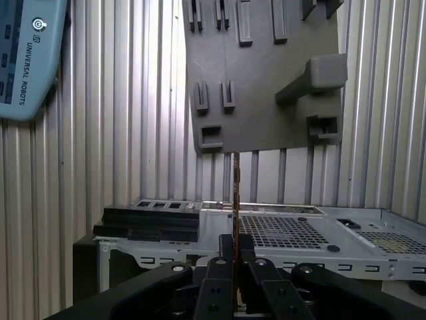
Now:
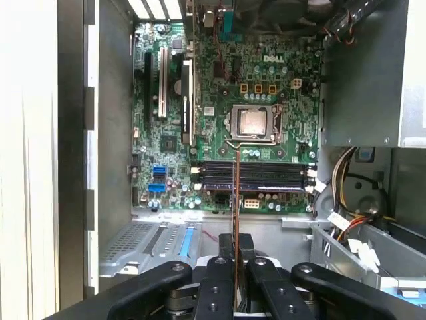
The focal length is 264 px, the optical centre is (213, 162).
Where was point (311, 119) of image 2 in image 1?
hidden
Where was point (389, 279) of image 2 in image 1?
out of view
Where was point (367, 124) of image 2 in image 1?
out of view
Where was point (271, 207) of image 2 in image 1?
out of view
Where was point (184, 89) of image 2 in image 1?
hidden
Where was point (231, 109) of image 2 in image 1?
hidden
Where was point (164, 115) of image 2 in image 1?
hidden
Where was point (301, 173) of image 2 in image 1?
out of view
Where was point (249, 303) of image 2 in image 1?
on the gripper
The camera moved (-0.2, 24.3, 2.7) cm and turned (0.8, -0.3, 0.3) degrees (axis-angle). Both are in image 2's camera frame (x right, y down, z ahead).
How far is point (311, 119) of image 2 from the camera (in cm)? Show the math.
Same point in image 1: hidden, so can't triangulate
Depth by eye ~ 34.6 cm
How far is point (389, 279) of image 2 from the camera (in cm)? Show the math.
Same point in image 1: out of view, so can't triangulate
Depth by eye ~ 21.1 cm
